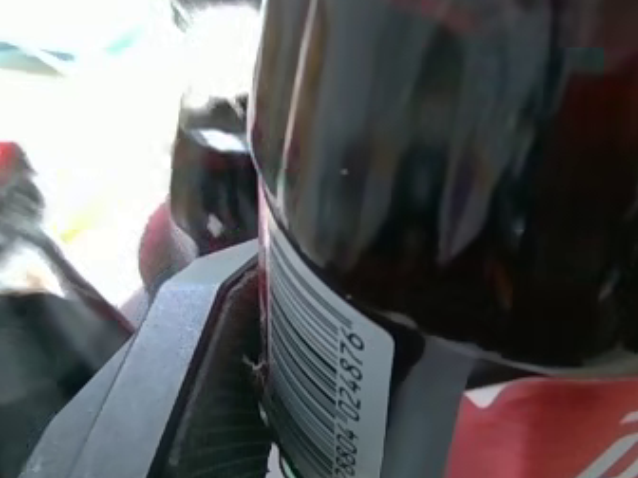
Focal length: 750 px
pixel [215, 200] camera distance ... 19.9 cm
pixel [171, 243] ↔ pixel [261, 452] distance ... 13.6 cm
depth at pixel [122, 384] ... 7.0 cm
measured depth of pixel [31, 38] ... 45.8 cm
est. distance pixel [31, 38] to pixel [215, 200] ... 31.4 cm
